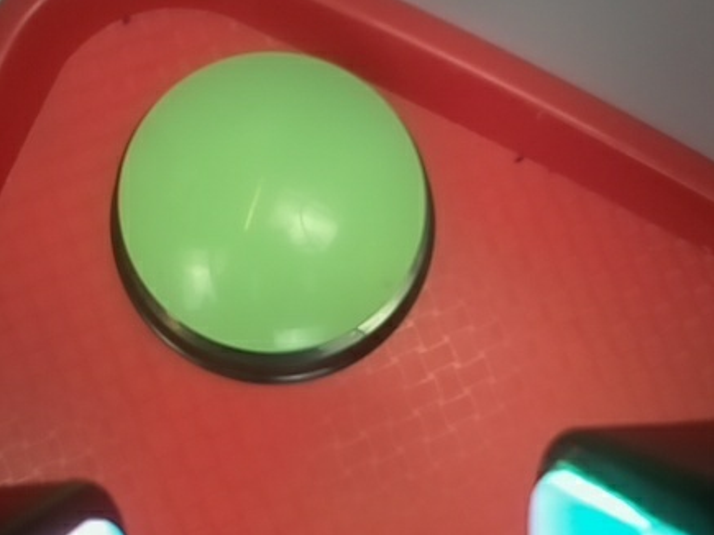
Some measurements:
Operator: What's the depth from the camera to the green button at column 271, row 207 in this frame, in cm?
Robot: around 11.9 centimeters
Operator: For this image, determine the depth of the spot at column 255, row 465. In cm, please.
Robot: around 14.5 centimeters
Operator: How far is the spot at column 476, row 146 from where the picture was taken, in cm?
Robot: around 16.6 centimeters
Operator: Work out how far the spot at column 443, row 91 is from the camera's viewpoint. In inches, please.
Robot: around 6.3 inches
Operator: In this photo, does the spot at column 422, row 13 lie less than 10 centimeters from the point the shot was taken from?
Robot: nope
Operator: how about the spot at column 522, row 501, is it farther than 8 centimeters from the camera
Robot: yep
